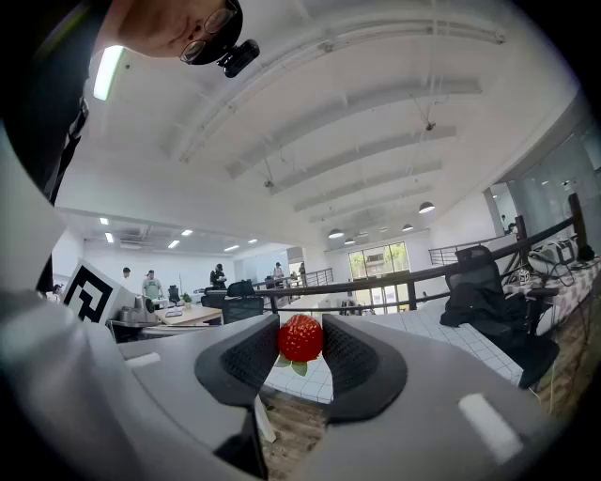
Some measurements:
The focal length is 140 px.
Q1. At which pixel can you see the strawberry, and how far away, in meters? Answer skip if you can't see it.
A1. (300, 337), 0.1 metres

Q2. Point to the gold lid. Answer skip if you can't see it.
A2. skip

